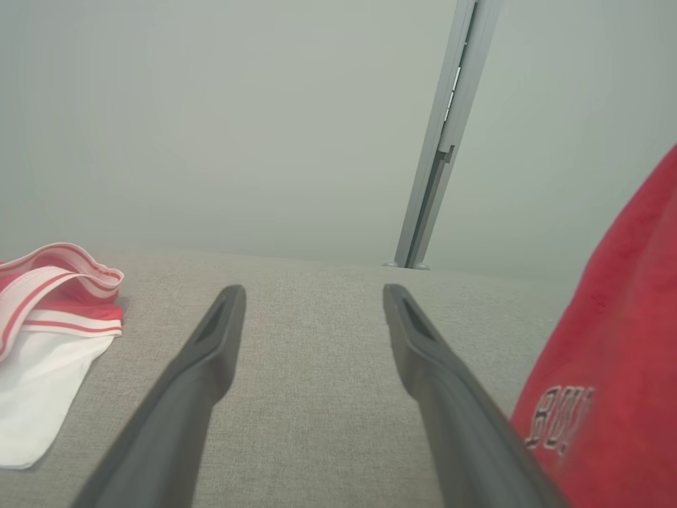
1. Of the two, the spot at (285, 430) and the spot at (218, 229), which one is farther back?
spot at (218, 229)
2. Out of the spot at (89, 279) and the spot at (544, 21), which one is the farther away?
spot at (544, 21)
3. How far away from the viewer does the spot at (340, 259) sit (centimetres)? Just the number.
75.8
4. Is distance camera to the spot at (668, 117) smaller than 150 centimeters? Answer yes or no.
Yes.
